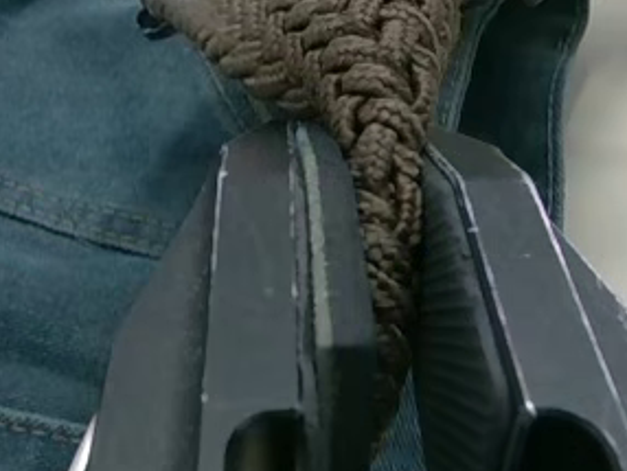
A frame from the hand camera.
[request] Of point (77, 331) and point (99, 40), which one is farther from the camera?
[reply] Of point (99, 40) and point (77, 331), the one farther from the camera is point (99, 40).
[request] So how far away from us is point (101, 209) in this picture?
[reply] Relative to the camera, point (101, 209) sits at a depth of 22.5 cm.
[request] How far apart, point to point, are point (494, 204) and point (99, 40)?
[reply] distance from point (494, 204) to point (99, 40) is roughly 22.0 cm
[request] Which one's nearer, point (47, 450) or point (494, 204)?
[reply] Comparing how far point (47, 450) and point (494, 204) are from the camera, the nearer is point (494, 204).
